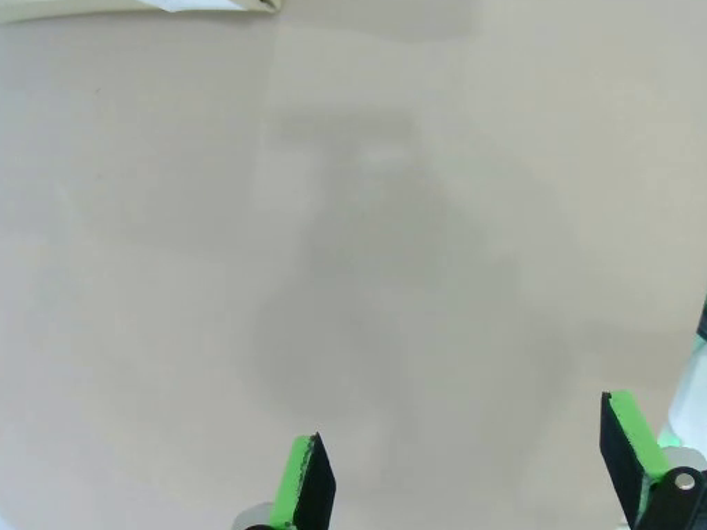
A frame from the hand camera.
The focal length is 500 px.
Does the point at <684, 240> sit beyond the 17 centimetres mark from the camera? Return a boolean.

true

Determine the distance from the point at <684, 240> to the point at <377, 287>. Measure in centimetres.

20.8 centimetres

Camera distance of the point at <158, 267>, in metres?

0.304 metres

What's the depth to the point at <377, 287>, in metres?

0.302 metres

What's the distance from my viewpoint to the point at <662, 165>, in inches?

10.8 inches

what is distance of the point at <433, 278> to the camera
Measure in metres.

0.299 metres

